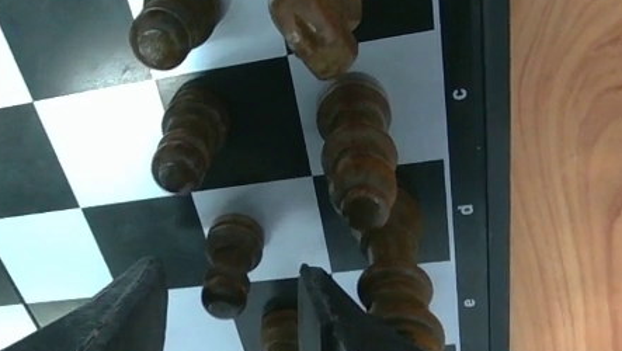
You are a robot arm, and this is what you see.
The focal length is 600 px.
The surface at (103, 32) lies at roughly 13.2 centimeters from the camera.
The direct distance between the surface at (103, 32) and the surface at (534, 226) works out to 12.7 centimeters.
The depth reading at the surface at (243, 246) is 15.2 centimeters.
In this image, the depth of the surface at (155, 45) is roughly 10.7 centimeters.
